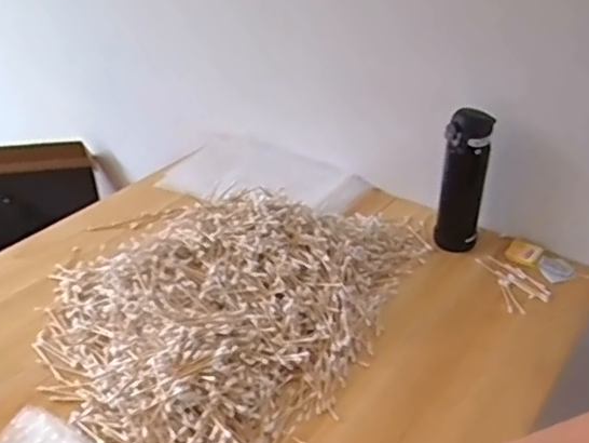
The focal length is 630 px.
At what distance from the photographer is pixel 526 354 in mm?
765

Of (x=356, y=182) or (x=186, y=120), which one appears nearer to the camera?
(x=356, y=182)

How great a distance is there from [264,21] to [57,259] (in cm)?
75.6

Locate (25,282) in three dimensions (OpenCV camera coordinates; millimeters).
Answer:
(-372, 90, 931)

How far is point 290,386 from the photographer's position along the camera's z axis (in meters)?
0.74

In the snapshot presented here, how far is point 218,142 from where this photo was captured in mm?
1267

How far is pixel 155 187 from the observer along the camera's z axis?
1.11 meters

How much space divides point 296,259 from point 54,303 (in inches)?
12.83

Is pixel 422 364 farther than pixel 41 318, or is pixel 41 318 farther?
pixel 41 318

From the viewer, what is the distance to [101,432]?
0.69m

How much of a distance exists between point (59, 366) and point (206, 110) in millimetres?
1054

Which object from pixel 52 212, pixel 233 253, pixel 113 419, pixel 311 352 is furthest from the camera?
pixel 52 212

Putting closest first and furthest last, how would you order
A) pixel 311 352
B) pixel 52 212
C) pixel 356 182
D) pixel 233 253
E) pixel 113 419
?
1. pixel 113 419
2. pixel 311 352
3. pixel 233 253
4. pixel 356 182
5. pixel 52 212

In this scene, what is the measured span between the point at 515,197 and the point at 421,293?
196mm

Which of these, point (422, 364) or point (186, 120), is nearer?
point (422, 364)

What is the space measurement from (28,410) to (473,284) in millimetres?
591

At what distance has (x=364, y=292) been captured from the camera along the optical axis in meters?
0.85

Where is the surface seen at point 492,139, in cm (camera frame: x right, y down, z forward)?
(27.6, -11.3, 86.8)

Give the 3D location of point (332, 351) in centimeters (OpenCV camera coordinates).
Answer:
(4.8, 16.1, 76.5)

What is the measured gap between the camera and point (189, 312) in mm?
771

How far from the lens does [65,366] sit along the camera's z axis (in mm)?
785

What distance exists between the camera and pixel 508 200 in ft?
2.96

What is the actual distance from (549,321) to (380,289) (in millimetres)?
234
